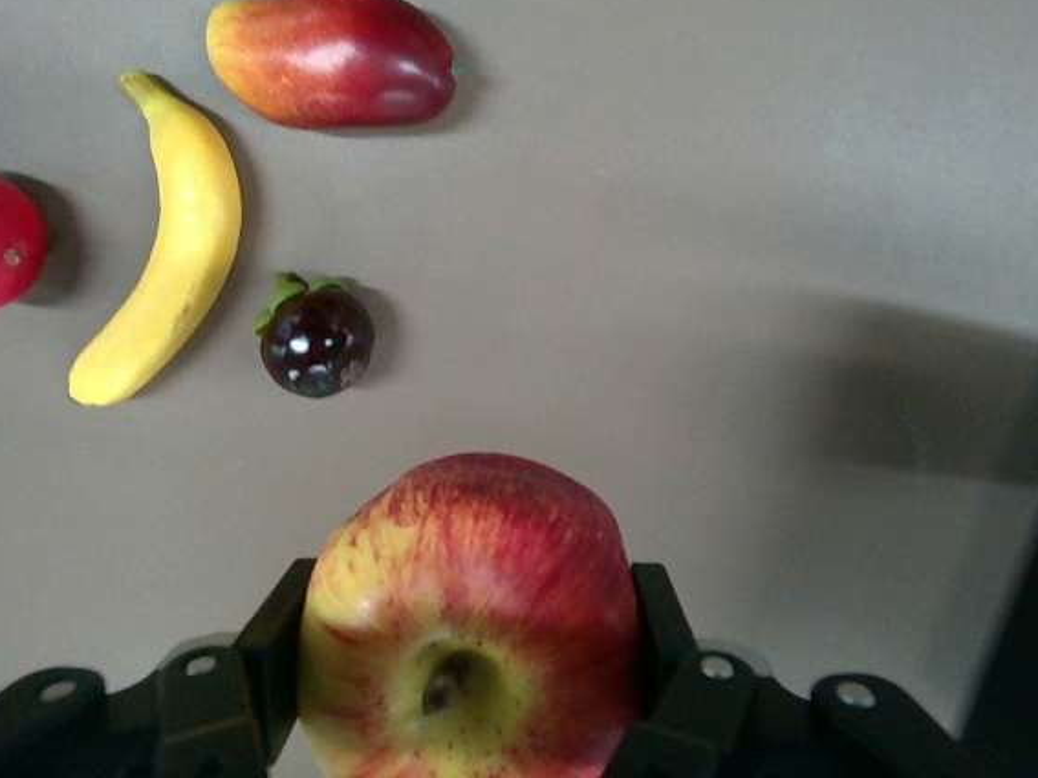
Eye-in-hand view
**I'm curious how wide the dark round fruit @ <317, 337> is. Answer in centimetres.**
6.0 centimetres or so.

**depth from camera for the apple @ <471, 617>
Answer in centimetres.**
Maybe 12.6 centimetres.

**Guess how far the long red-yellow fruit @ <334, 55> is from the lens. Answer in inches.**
12.4 inches or so.

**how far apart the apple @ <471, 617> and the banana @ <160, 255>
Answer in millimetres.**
roughly 320 millimetres

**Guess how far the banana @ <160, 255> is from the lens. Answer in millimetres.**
371 millimetres from the camera.

